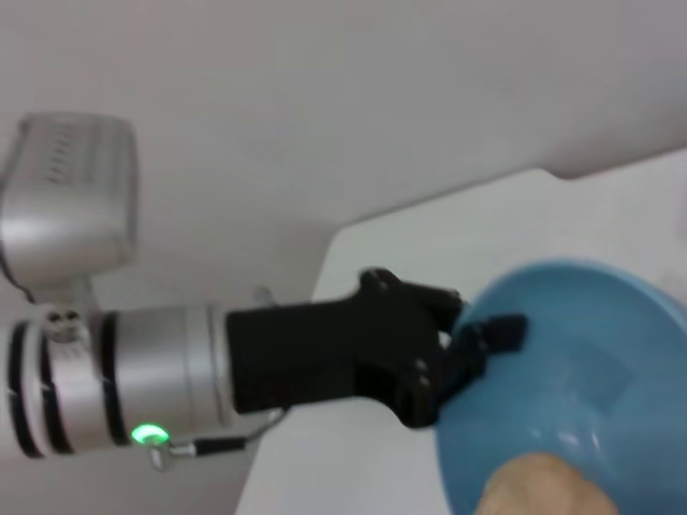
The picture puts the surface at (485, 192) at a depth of 644 millimetres.
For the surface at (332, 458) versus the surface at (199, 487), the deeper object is the surface at (199, 487).
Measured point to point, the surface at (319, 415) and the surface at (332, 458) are 73 millimetres apart.
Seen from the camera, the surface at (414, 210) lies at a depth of 727 millimetres.
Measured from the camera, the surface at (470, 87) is 492 millimetres away.
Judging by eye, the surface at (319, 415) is 757 millimetres from the camera.
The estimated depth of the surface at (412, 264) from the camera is 713 millimetres.
